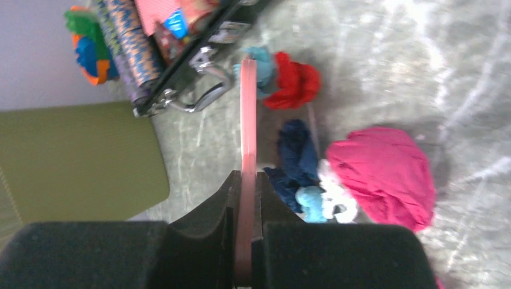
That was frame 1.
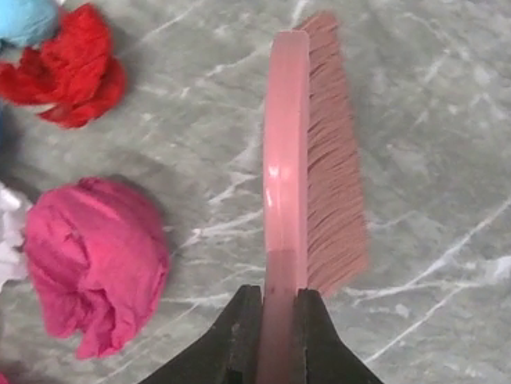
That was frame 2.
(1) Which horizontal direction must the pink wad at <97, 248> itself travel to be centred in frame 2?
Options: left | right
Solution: right
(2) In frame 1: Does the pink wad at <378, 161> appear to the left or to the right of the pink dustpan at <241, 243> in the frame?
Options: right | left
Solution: right
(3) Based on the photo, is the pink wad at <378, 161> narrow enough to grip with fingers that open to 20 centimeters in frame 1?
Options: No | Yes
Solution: Yes
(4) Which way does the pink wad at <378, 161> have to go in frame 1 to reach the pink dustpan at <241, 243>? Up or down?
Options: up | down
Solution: down
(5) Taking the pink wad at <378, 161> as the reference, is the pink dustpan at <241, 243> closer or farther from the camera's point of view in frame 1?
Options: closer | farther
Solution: closer
